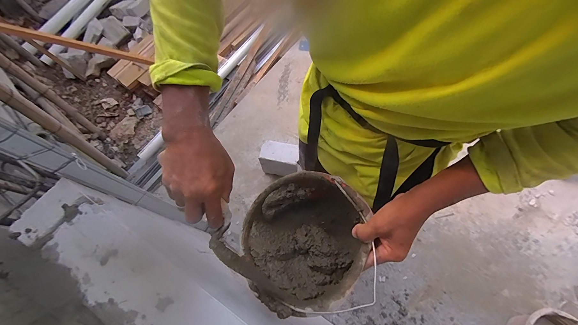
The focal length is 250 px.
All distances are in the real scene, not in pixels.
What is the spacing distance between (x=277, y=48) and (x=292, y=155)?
64.46 inches

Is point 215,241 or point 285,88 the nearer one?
point 215,241

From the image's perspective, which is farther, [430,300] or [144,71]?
[144,71]

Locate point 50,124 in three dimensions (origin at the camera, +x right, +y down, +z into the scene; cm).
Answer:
(-114.6, -18.5, 119.2)

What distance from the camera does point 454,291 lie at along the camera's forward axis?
3.604ft

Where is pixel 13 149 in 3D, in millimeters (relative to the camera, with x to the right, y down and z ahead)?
(-350, -16, 314)

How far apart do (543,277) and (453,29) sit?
156.8 centimetres

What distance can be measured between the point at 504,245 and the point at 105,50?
2899mm

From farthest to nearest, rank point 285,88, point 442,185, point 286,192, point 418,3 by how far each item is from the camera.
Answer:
1. point 285,88
2. point 286,192
3. point 442,185
4. point 418,3

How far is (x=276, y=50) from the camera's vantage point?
236.2 centimetres

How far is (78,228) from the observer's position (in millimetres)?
359

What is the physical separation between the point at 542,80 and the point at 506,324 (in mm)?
1388

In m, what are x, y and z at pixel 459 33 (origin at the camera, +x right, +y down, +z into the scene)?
(0.114, -0.087, 0.166)

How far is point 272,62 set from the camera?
2.30 metres

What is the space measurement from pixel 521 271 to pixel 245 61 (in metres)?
2.26

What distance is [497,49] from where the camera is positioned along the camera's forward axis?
16.1 centimetres

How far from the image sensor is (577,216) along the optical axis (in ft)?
4.05

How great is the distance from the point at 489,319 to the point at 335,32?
1.40 metres

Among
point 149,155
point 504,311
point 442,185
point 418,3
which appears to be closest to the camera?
point 418,3

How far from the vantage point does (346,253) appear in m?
0.47

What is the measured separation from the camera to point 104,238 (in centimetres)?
35.2

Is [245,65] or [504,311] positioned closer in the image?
[504,311]

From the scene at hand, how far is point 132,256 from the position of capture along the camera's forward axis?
33.9 cm
